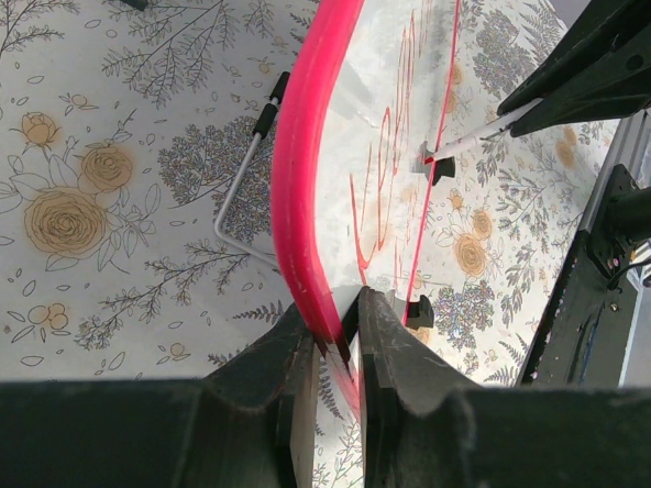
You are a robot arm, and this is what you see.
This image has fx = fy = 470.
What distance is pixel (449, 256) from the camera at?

0.421 m.

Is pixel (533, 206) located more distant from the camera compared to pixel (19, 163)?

Yes.

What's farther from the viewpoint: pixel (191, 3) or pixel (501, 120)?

Pixel (191, 3).

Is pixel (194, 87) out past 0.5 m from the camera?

No.

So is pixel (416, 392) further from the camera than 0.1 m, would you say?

No.

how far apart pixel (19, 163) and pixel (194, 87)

0.120 m.

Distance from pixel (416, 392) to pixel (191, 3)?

0.359 m.

